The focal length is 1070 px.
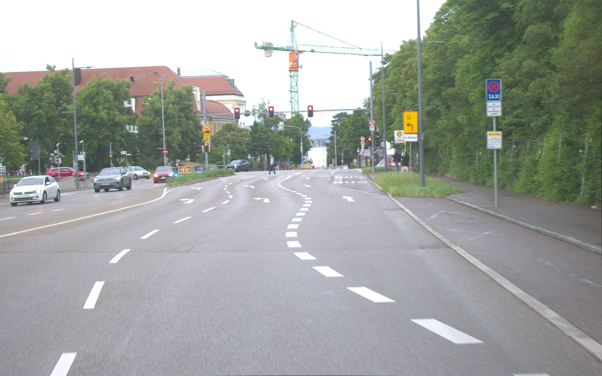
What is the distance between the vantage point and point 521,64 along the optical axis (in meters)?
42.8

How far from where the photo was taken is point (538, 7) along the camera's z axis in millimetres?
42330

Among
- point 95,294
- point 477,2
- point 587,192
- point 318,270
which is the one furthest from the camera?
point 477,2

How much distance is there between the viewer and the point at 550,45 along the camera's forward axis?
43710mm

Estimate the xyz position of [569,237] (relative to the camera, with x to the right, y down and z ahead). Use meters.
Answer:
(4.90, 0.96, 19.48)

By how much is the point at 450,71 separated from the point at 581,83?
47.6 metres

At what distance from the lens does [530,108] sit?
132ft

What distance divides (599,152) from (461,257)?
48.2ft

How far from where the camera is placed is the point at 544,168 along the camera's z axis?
3902cm

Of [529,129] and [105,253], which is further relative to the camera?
[529,129]

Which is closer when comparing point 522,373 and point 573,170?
point 522,373

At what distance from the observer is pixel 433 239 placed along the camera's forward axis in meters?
21.6

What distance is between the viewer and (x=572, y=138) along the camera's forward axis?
105 feet

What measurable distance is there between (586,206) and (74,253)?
15.2 metres

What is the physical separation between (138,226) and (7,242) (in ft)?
18.3

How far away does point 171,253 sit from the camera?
1908 centimetres

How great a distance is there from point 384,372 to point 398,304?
3.91 metres

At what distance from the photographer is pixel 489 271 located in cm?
1507

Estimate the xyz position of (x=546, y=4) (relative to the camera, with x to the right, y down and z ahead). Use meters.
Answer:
(9.69, -7.00, 41.99)

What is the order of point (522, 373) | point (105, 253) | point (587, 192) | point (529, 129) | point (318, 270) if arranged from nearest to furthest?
1. point (522, 373)
2. point (318, 270)
3. point (105, 253)
4. point (587, 192)
5. point (529, 129)

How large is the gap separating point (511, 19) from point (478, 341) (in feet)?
125

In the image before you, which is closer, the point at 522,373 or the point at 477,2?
the point at 522,373

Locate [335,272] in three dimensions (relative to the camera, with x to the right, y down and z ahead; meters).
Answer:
(0.52, 1.26, 15.43)
